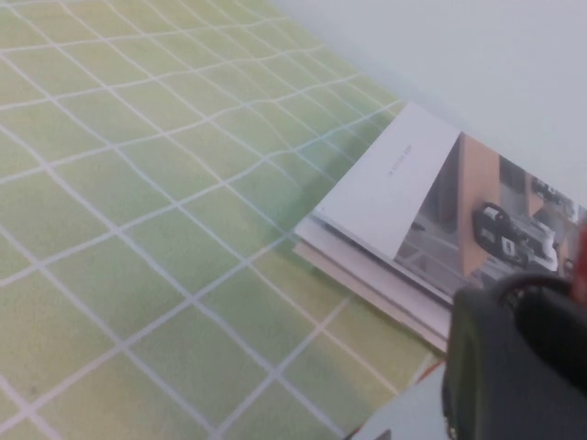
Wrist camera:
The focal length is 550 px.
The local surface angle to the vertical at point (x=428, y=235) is 90°.
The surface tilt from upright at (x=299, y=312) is 90°.
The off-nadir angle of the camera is 55°.
